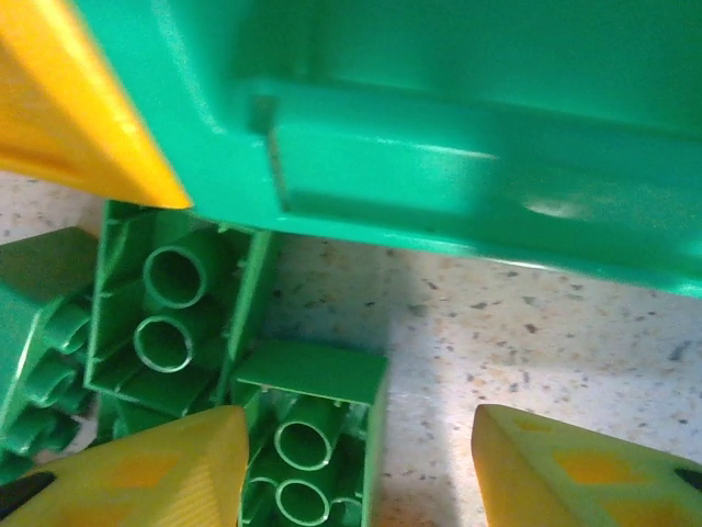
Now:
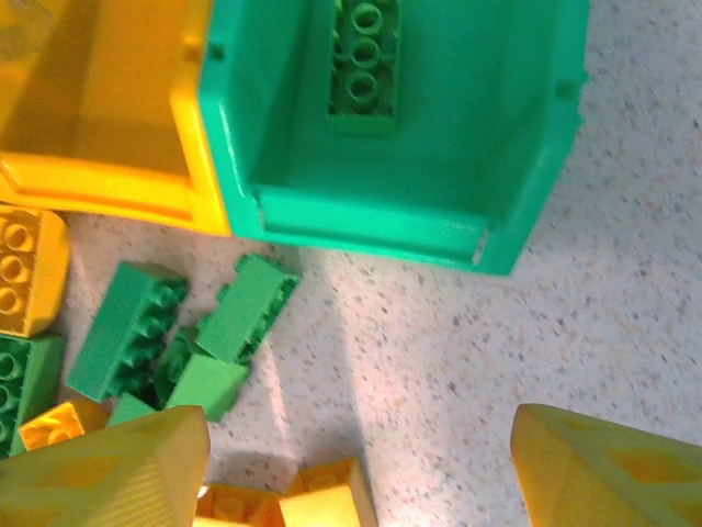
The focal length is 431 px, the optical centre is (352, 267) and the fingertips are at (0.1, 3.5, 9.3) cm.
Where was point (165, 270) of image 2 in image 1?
[83, 245]
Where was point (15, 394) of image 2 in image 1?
out of view
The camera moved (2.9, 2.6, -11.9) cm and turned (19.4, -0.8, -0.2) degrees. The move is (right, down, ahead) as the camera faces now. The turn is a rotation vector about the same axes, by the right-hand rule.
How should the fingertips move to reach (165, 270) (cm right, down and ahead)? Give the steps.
Same point in image 1: (83, 245)
Lens distortion: small
With the camera's turn undone = (83, 245) rotated by (-19.4, 0.8, 0.2) degrees = (80, 393)
Parallax in y = 393 - 270 = 123 px
Pixels from centre = 393 - 267 = 126 px
Depth = (focal length × move down - pixels from centre × move ahead) / parallax = (431 × 2.6 - 126 × (-11.9)) / 123 = (1120.6 - (-1499.4)) / 123 = 2620 / 123 = 21.3 cm
Right of the camera = (x - centre x) × depth / focal length = (165 - 352) × 21.3 / 431 = -9.2 cm
Down from the camera = (y - centre y) × depth / focal length = (270 - 267) × 21.3 / 431 = 0.1 cm
Offset = (right, down, depth) - fingertips = (-9.2, 0.1, 21.3) - (0.1, 3.5, 9.3) = (-9.3, -3.4, 12.0) cm
Between the fingers? no
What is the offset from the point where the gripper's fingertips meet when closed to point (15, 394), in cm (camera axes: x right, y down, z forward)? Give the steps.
Same point in image 1: out of view, so can't triangulate
Depth by eye ≈ 21.3 cm
Right of the camera ≈ -16.9 cm
Down from the camera ≈ 6.4 cm
Offset = (right, down, depth) - fingertips = (-16.9, 6.4, 21.3) - (0.1, 3.5, 9.3) = (-17.0, 2.9, 12.0) cm
Between the fingers? no
